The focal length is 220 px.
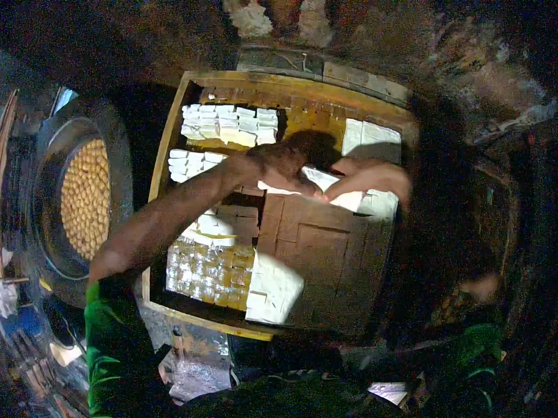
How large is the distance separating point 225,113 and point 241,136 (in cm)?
6.6

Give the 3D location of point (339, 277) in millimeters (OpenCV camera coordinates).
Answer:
(136, 154, 454)

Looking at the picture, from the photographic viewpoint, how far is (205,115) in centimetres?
42.7

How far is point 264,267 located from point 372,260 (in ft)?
0.82

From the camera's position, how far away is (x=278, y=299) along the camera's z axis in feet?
1.49

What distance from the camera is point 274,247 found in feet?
1.49

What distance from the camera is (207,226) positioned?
42.4cm

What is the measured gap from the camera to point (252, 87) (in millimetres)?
460

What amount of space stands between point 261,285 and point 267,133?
329 millimetres

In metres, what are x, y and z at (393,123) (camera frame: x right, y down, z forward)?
(0.302, -0.225, 0.472)

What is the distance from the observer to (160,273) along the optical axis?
0.47 meters

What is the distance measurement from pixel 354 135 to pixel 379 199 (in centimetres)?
15.8

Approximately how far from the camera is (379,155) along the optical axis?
46.0 cm

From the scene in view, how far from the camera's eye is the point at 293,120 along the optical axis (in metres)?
0.47

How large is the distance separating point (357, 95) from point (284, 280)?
48.7 cm

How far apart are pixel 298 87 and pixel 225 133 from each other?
8.28 inches

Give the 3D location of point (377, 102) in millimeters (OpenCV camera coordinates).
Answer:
(261, -279, 472)

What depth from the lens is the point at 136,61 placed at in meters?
0.64
